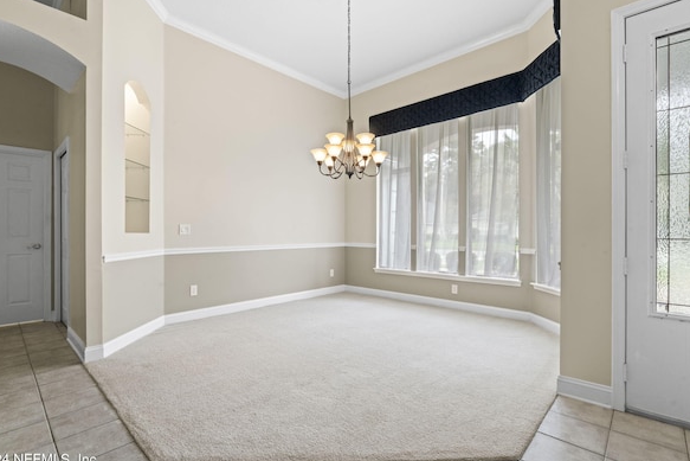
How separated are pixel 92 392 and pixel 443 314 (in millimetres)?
3681

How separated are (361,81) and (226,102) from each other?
7.59 feet

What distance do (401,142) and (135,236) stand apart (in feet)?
12.7

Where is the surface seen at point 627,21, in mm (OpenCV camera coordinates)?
(1719, -1266, 2073)

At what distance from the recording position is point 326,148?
3.94 meters

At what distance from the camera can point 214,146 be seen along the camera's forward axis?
14.4 feet

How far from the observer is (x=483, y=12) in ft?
12.6

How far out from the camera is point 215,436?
1.86 metres

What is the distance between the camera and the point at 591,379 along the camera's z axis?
2.22m

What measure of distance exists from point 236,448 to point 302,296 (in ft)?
12.2

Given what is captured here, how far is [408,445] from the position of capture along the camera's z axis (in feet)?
5.83

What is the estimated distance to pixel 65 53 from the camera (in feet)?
9.35

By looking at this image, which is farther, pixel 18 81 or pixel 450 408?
pixel 18 81

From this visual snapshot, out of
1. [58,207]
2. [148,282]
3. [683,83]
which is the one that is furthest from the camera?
[58,207]

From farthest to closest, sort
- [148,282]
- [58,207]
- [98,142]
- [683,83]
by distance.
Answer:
[58,207]
[148,282]
[98,142]
[683,83]

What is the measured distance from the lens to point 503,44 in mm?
4282

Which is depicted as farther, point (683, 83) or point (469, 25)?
point (469, 25)

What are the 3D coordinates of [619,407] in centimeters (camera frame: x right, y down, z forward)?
(169, 108, 211)

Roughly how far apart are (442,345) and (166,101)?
4.04 meters

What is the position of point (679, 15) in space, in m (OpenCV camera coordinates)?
(1.89, -1.21, 1.92)

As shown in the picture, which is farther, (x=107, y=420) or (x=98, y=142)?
(x=98, y=142)

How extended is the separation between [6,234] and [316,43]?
446 cm

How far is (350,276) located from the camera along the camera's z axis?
6097mm
